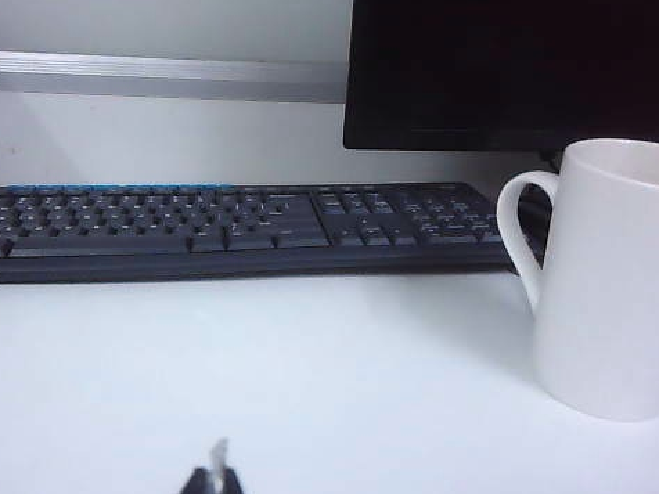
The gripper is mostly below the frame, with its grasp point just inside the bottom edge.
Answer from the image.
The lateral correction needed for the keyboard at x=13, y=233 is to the left.
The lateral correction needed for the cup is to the right.
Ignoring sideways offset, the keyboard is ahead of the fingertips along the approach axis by 29.7cm.
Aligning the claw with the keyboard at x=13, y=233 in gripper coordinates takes 16.8cm to the left and 11.8cm down.
